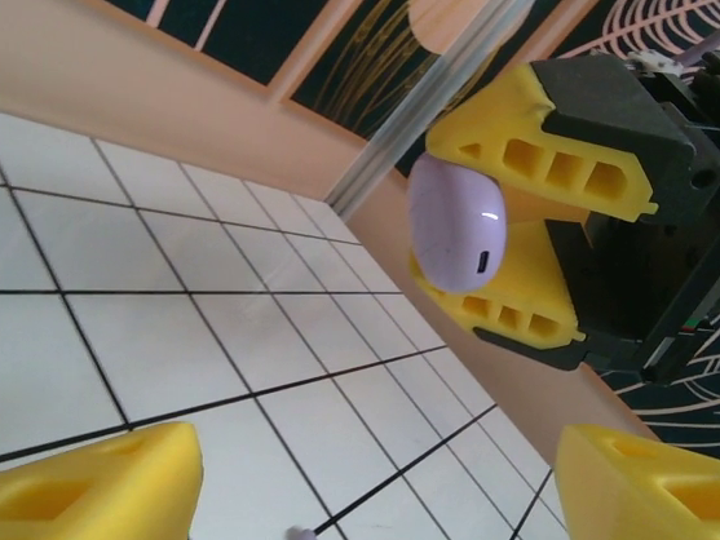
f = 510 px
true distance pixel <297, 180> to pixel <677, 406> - 60.2 cm
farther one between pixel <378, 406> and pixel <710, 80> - Pixel <378, 406>
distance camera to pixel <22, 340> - 27.7 cm
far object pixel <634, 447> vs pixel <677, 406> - Pixel <677, 406>
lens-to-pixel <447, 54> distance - 78.0 cm
